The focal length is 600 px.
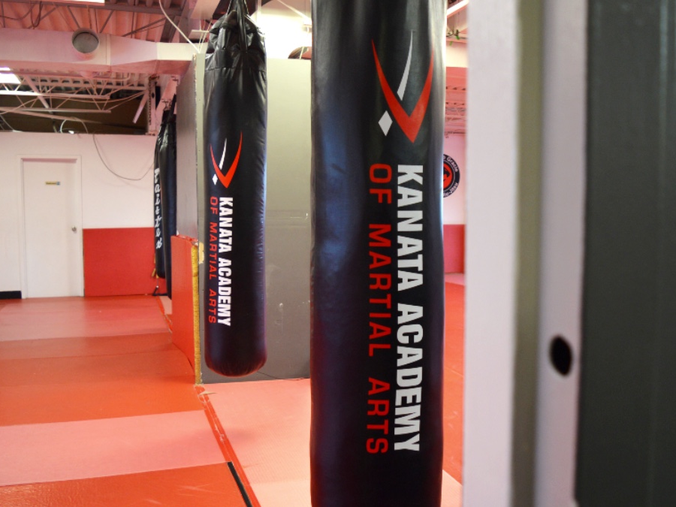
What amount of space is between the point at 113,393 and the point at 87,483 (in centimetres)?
178

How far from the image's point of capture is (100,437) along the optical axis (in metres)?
3.84

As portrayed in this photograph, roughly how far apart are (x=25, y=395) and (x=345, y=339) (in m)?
4.24

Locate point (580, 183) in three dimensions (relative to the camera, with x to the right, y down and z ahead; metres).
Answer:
(0.18, -0.05, 0.43)

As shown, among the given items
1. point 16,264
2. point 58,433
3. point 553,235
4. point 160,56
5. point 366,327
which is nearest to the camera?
point 553,235

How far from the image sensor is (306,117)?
4.96 m

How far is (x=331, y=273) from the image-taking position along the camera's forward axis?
4.86 feet

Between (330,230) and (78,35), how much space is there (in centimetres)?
573

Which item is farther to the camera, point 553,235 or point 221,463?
point 221,463

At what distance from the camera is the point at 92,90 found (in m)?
10.6

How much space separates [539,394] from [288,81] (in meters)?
4.77

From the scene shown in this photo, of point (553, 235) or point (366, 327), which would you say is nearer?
point (553, 235)

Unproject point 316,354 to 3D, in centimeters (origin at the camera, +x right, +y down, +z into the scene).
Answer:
(-5, 26, 157)

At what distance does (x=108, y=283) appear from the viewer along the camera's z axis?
35.2ft

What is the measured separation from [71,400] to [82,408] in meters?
0.26

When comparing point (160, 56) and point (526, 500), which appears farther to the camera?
point (160, 56)

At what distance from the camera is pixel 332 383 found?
4.94 feet

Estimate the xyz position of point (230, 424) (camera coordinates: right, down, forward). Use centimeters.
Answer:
(-71, 114, 403)

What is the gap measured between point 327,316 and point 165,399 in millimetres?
3531

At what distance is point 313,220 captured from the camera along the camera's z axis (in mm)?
1569

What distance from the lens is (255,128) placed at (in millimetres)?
3192

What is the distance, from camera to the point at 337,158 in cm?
146

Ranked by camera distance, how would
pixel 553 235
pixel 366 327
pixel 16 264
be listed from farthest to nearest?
pixel 16 264, pixel 366 327, pixel 553 235
